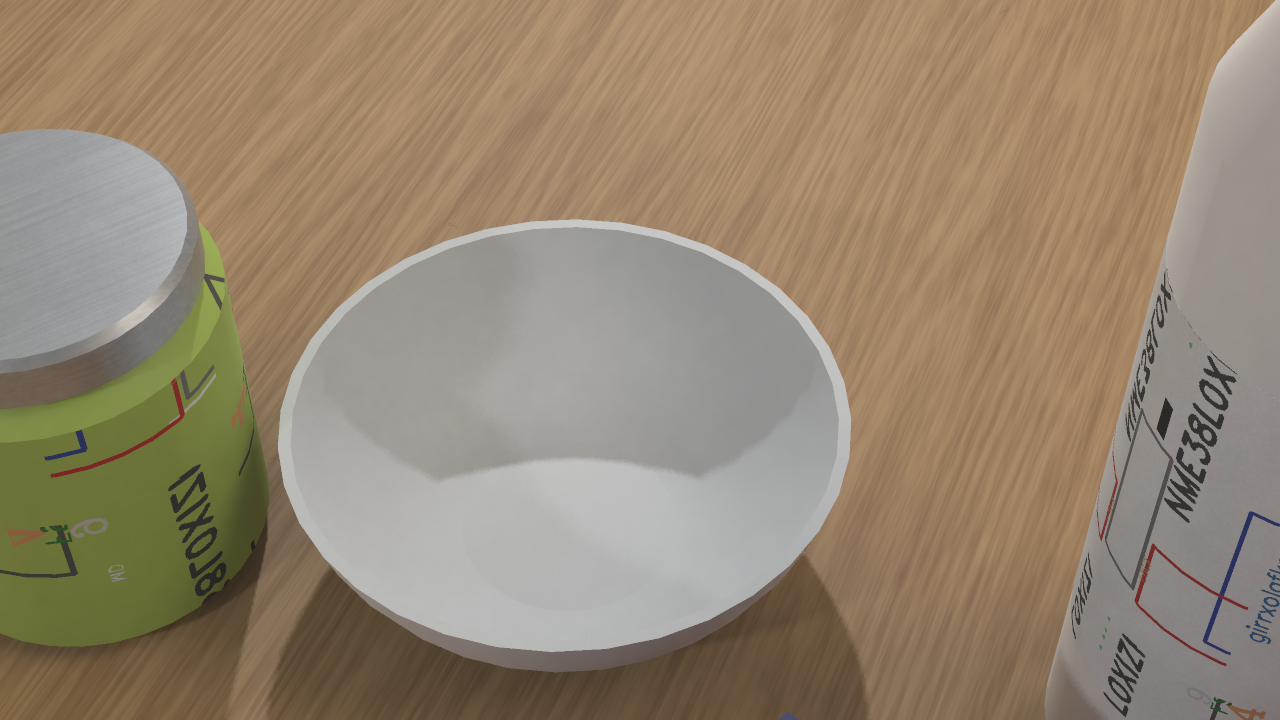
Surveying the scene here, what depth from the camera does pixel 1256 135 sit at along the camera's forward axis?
12.92 inches

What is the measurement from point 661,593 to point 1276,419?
0.618 feet

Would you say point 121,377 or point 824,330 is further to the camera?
point 824,330

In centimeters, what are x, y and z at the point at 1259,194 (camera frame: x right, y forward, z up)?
(10.2, 32.7, 2.7)

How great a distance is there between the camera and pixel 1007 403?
0.546 m

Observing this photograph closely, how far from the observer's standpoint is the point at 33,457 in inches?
17.02

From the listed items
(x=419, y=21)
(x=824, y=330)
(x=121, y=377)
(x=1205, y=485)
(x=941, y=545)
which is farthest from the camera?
(x=419, y=21)

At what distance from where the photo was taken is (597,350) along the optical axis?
537mm

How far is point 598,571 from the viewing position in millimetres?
502

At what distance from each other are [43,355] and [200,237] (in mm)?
50

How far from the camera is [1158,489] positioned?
38.6cm

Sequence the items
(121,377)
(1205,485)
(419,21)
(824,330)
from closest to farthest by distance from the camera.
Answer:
(1205,485), (121,377), (824,330), (419,21)

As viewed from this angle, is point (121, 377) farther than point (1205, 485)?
Yes

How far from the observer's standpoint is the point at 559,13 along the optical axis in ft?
2.183

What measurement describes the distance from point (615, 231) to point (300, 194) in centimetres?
12.5

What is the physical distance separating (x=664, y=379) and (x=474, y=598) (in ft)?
0.268

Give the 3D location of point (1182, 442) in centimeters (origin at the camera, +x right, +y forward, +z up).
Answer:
(10.2, 37.2, -1.5)

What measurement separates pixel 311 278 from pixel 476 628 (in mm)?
143

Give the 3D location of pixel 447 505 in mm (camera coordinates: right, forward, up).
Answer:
(-50, 516, -38)

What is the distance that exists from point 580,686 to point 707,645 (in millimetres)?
33

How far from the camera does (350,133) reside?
2.045ft

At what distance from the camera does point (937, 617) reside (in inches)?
19.58

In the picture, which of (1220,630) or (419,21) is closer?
(1220,630)
